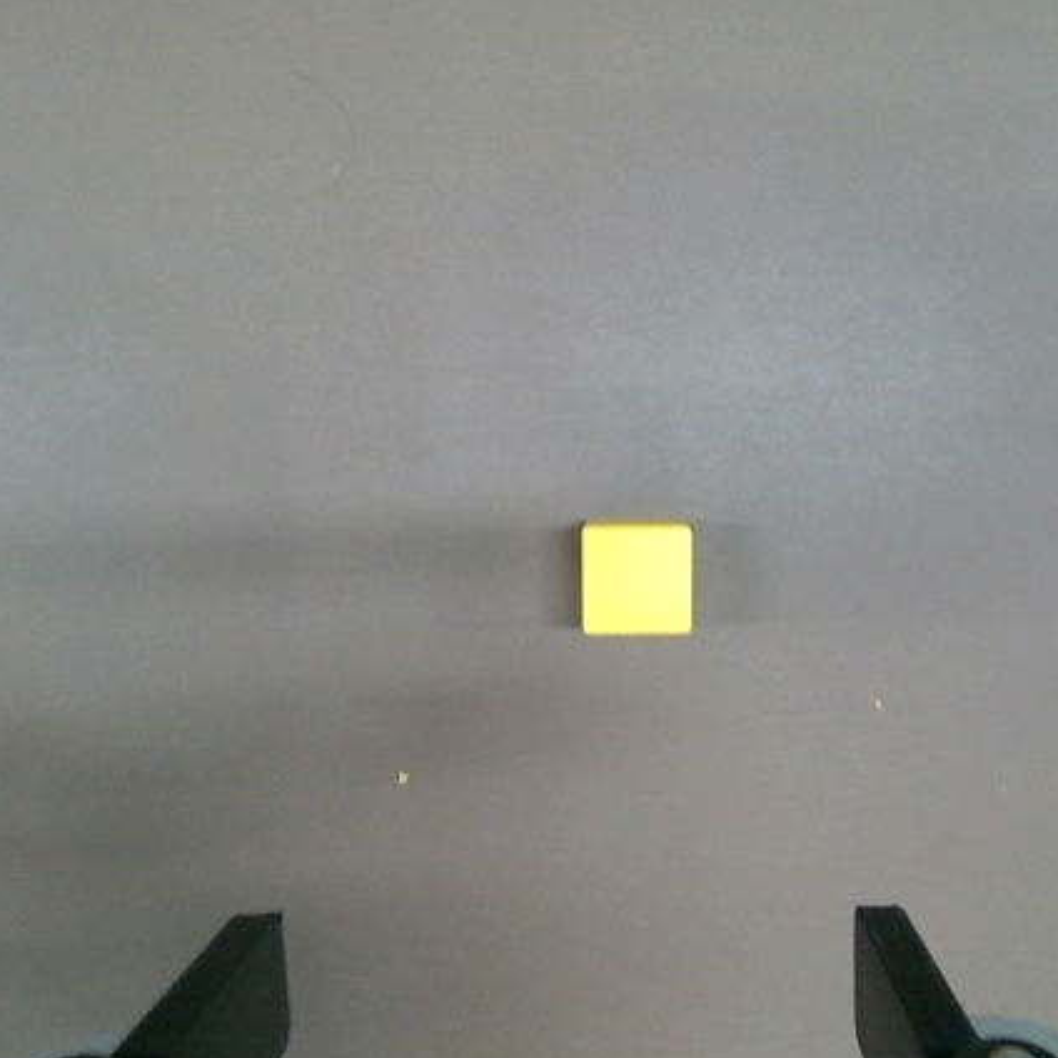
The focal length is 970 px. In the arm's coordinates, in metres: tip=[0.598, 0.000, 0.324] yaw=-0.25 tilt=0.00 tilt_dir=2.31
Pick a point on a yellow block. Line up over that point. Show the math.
Yellow block: at (637, 590)
Where the gripper would land: (605, 636)
Gap right in the image ≈ 0.014 m
Gap up in the image ≈ 0.020 m
Image right, in the arm's axes = (cos(yaw), sin(yaw)) = (cos(-0.25), sin(-0.25)) = (0.969, -0.247)
Image up, in the arm's axes = (-sin(yaw), cos(yaw)) = (0.247, 0.969)
Move = gap right × image right + gap up × image up = 0.014 × (0.969, -0.247) + 0.020 × (0.247, 0.969) = (0.019, 0.016) m
Goal = tip + move = (0.598, 0.000) + (0.019, 0.016) = (0.617, 0.016) m
Distance to move = √(0.019² + 0.016²) = 0.025 m
Lined up already (within 0.02 m)? 0.025 ≥ 0.02, so no
